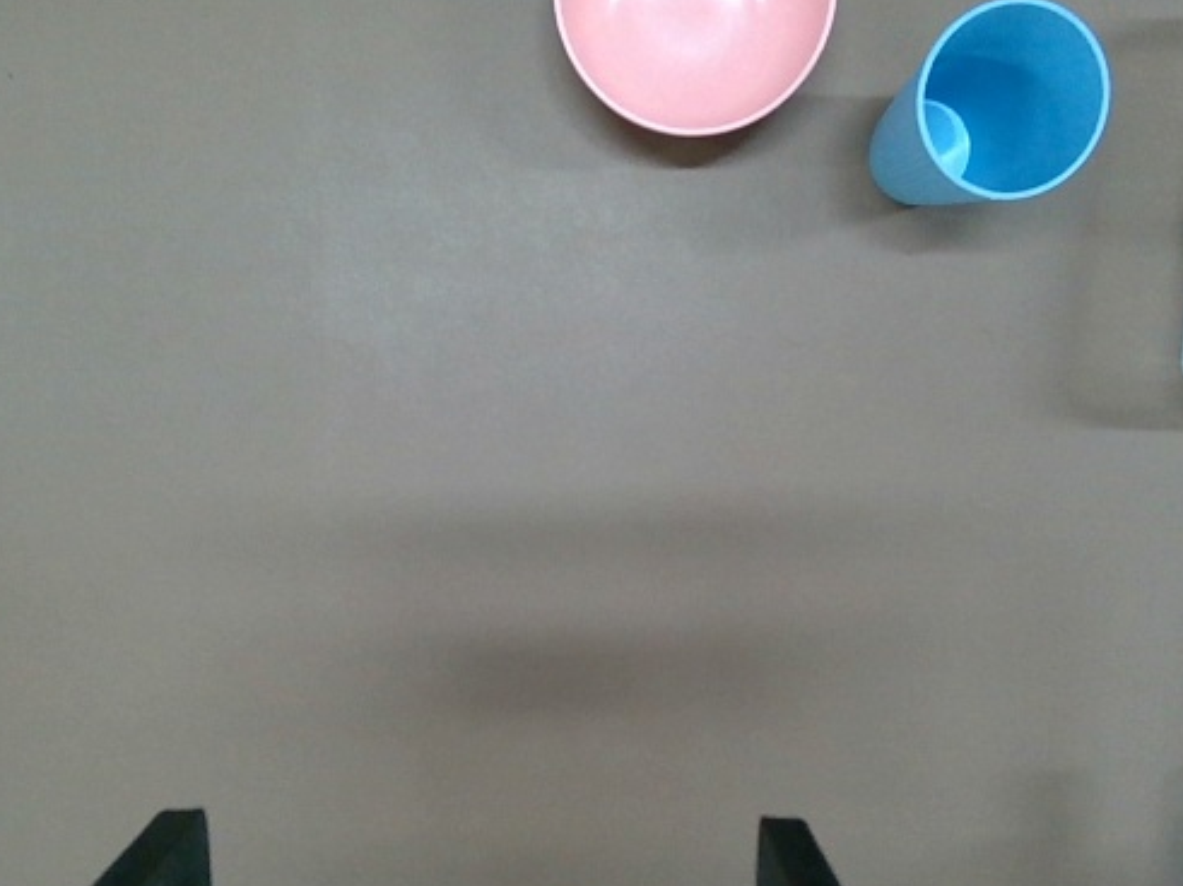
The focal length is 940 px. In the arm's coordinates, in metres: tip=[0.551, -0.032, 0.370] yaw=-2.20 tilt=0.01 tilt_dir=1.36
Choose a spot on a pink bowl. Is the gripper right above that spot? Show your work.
Pink bowl: pixel (695, 18)
Spot straight below the gripper: (534, 524)
Gap right in the image ≈ 0.087 m
Gap up in the image ≈ 0.264 m
Image right, in the arm's axes = (cos(yaw), sin(yaw)) = (cos(-2.20), sin(-2.20)) = (-0.589, -0.808)
Image up, in the arm's axes = (-sin(yaw), cos(yaw)) = (0.808, -0.589)
Move = gap right × image right + gap up × image up = 0.087 × (-0.589, -0.808) + 0.264 × (0.808, -0.589) = (0.162, -0.226) m
Goal = tip + move = (0.551, -0.032) + (0.162, -0.226) = (0.713, -0.258) m
Distance to move = √(0.162² + (-0.226)²) = 0.278 m
Lined up (within 0.02 m)? 0.278 ≥ 0.02, so no
